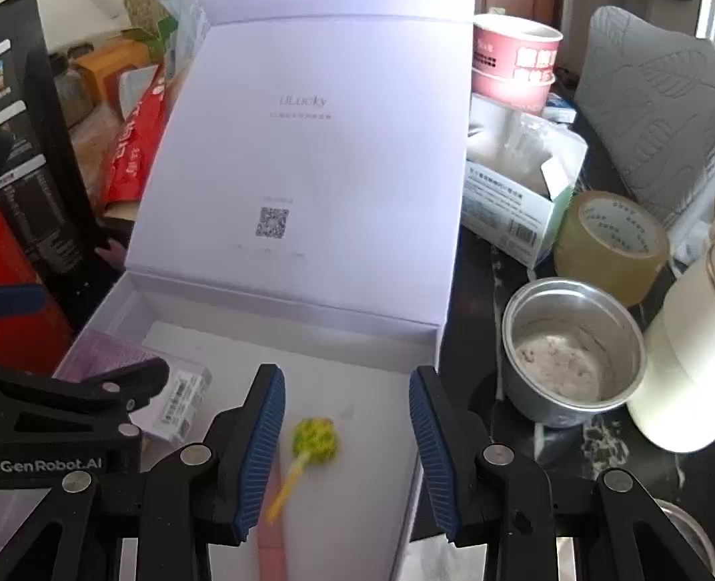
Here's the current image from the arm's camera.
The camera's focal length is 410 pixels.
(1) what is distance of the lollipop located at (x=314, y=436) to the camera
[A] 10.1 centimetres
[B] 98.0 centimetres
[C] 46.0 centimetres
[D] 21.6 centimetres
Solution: D
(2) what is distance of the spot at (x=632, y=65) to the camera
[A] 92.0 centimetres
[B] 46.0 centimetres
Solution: B
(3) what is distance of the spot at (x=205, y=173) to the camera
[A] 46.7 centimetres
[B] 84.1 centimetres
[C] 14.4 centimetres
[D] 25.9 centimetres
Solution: D
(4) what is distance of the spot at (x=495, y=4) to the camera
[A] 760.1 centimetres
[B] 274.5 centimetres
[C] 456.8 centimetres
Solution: B
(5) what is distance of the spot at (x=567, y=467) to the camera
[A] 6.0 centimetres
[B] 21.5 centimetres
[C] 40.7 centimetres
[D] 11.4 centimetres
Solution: B
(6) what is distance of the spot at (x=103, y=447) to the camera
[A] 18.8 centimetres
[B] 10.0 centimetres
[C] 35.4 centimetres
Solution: B
